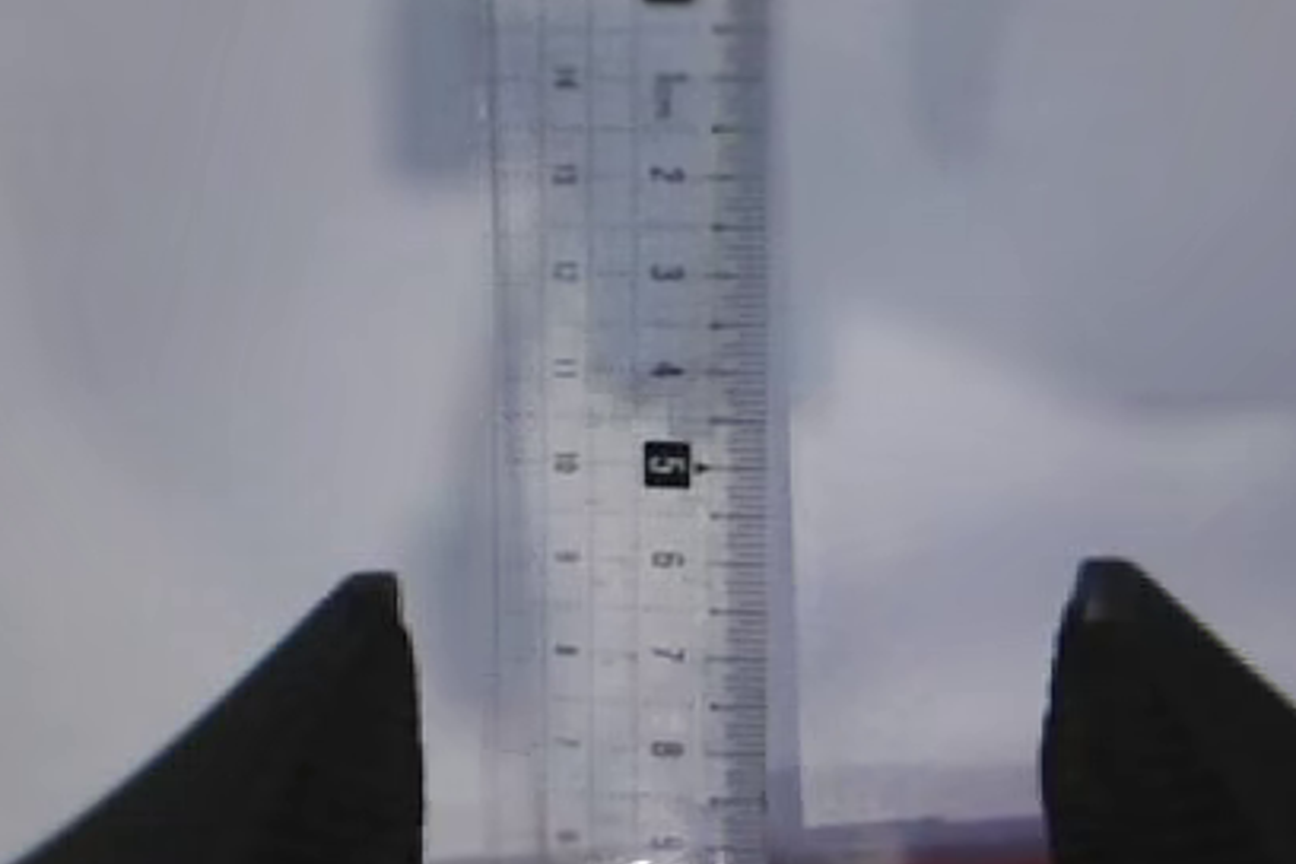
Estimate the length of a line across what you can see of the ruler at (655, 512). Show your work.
Actual size ≈ 3.1 cm
Edges: (493, 514), (770, 512)
Size in the image = √((770 - 493)² + (514 - 512)²) = 277 px
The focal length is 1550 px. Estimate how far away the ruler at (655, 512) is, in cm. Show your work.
Depth = focal length × actual size / size in the image = 1550 × 3.1 / 277 = 17.3 cm
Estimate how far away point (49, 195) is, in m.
0.170
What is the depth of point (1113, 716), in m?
0.102
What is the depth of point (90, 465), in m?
0.176
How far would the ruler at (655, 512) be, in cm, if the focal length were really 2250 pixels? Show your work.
Depth = focal length × actual size / size in the image = 2250 × 3.1 / 277 = 25.2 cm
